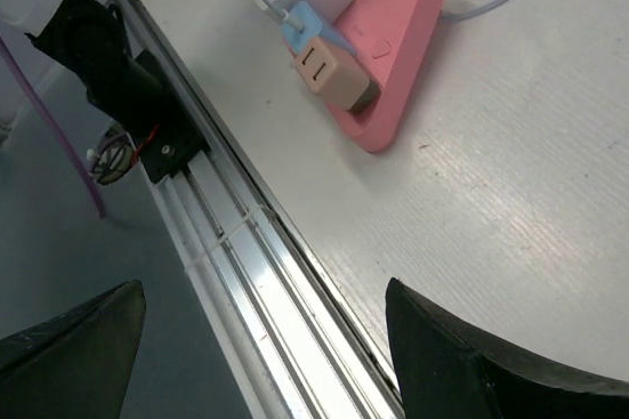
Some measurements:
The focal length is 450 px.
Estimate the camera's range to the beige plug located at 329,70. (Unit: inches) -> 11.0 in
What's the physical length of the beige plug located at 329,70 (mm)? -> 56 mm
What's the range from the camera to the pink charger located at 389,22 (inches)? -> 12.4 in
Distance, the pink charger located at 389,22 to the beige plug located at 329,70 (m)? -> 0.077 m
